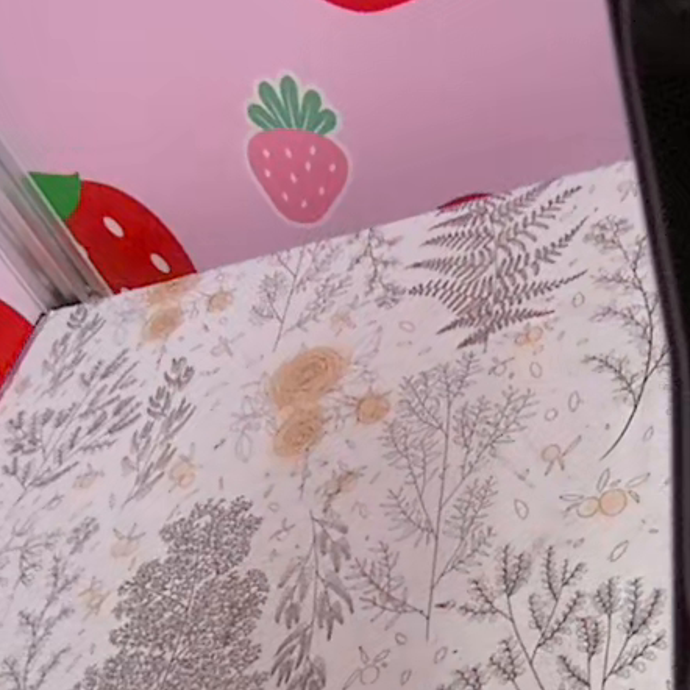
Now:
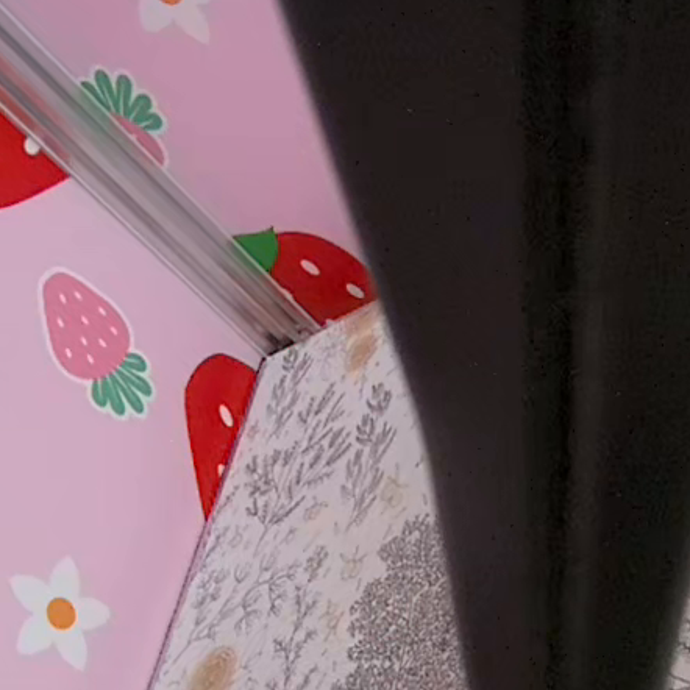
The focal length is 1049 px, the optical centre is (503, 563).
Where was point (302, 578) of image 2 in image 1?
[63, 549]
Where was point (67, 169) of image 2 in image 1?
out of view
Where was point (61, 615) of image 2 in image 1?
out of view
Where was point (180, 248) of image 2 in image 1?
out of view
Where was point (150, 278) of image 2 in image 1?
out of view
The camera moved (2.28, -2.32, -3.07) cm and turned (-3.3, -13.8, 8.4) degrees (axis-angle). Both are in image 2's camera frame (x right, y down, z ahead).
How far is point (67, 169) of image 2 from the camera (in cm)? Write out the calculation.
In image 1: out of view, so can't triangulate
Depth ≈ 70.6 cm
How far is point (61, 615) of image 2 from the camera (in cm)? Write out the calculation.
In image 1: out of view, so can't triangulate
Depth ≈ 63.5 cm
